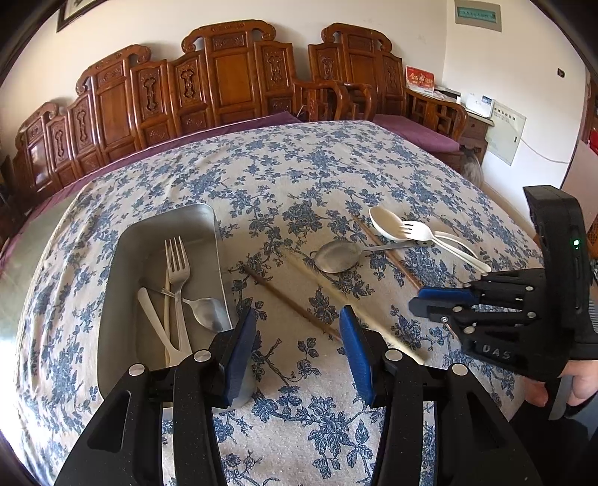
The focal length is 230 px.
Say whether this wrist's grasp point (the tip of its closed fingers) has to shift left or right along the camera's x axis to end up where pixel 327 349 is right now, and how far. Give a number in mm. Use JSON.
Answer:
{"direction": "right", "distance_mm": 25}

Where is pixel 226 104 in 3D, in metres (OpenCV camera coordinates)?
(-0.391, -0.807, 1.007)

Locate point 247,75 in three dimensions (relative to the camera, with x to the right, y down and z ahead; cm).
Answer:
(-27.8, -97.3, 94.8)

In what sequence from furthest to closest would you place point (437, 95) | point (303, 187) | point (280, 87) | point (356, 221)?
1. point (437, 95)
2. point (280, 87)
3. point (303, 187)
4. point (356, 221)

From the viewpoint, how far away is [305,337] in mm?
193

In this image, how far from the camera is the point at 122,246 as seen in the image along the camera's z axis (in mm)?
205

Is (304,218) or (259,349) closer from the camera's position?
(259,349)

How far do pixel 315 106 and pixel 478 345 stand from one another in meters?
1.080

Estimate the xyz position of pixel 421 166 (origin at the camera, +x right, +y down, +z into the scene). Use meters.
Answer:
(0.278, -0.199, 0.441)

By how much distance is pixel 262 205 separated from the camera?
0.328m

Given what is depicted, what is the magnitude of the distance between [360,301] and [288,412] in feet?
0.407

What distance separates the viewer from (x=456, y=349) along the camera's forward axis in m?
0.173

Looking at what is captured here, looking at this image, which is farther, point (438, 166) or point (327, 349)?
point (438, 166)

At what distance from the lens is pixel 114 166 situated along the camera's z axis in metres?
0.836

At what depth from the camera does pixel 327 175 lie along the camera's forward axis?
38.8cm

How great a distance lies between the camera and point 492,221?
1.026 ft

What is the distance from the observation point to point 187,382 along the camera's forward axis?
0.204 ft

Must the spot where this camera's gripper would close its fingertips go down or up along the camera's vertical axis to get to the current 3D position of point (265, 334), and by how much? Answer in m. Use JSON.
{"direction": "down", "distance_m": 0.037}

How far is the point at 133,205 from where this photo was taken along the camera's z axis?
34.8 cm

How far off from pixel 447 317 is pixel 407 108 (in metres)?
1.660

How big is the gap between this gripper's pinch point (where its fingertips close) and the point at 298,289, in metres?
0.098

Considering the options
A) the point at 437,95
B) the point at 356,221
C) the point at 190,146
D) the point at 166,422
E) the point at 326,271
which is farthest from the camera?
the point at 437,95

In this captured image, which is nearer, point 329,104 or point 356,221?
point 356,221

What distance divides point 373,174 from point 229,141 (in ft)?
1.254

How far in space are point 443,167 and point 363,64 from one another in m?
1.171

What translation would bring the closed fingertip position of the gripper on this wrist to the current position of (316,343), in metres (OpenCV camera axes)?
(0.016, 0.042, 0.059)

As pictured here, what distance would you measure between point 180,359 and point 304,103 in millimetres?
1211
